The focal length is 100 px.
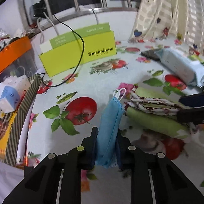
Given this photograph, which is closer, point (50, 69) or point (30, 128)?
point (30, 128)

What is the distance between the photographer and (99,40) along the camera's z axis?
0.927 ft

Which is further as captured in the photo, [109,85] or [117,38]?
[117,38]

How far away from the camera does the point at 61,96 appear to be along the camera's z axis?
0.221m

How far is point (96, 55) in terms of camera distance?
319mm

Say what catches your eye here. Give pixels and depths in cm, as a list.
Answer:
- folded blue face mask (110, 119): 10.5 cm

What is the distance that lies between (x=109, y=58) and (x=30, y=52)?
16.55 inches

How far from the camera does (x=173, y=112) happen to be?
93 mm

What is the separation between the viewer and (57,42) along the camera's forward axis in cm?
24.2

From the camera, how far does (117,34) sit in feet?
1.424

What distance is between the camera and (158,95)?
11.2 cm

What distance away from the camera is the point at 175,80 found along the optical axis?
0.196 metres

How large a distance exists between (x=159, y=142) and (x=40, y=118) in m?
0.241

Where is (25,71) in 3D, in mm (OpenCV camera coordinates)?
(-359, -147, 331)

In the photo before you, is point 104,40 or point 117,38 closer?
point 104,40

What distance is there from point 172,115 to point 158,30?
0.611 metres

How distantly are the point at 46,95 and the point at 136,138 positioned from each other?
24.5cm

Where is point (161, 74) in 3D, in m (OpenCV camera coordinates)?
(0.162, -0.078, 0.220)
